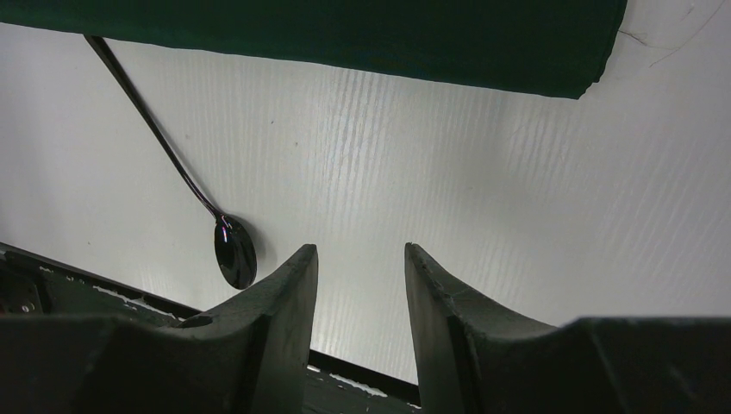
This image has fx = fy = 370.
1. How far should the end effector advance along its axis to be level with the thin black spoon at (232, 239)? Give it in inches.
2.7 inches.
2. Is the thin black spoon at (232, 239) leftward or rightward of the gripper?
Left.
